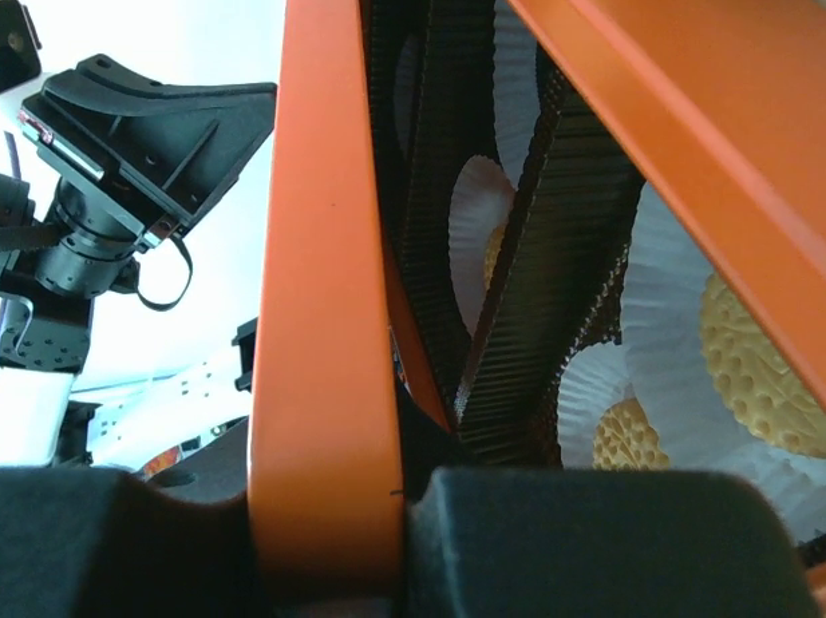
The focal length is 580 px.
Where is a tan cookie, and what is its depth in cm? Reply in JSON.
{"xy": [759, 387], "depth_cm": 15.1}
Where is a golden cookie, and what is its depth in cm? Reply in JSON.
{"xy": [632, 447], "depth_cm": 20.1}
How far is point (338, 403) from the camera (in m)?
0.065
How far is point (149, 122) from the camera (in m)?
0.298
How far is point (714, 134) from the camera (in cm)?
9.8
